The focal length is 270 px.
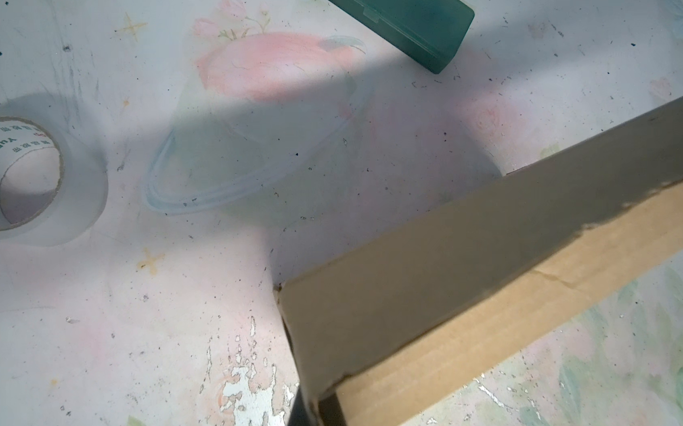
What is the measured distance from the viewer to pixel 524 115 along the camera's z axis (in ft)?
1.192

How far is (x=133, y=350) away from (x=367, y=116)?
30.8 centimetres

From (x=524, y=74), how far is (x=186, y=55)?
0.397 meters

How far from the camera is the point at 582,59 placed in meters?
0.405

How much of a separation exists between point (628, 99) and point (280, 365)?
0.536 m

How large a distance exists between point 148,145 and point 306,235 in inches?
6.74

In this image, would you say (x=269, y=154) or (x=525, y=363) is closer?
(x=269, y=154)

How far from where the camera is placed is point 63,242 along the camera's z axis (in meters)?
0.206

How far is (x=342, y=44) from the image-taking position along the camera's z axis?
12.55 inches

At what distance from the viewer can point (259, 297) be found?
0.799ft

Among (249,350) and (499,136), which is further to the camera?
(499,136)

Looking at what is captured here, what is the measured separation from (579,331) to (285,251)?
0.336 metres

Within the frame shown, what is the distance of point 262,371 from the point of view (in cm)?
23.2

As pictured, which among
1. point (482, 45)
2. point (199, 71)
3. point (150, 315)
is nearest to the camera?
point (150, 315)

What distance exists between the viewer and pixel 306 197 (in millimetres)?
274

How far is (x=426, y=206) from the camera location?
0.304 m

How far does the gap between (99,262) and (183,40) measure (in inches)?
8.62

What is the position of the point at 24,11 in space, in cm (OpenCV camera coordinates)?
(-30.0, -17.9, 24.0)

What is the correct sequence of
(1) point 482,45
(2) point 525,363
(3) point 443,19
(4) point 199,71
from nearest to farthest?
(4) point 199,71 < (2) point 525,363 < (3) point 443,19 < (1) point 482,45

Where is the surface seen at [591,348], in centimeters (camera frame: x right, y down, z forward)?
(27.6, 14.1, 32.4)

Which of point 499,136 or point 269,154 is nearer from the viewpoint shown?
point 269,154

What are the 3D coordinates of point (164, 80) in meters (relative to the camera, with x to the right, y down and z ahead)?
(-0.176, -0.122, 0.260)

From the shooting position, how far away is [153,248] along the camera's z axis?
0.228 meters
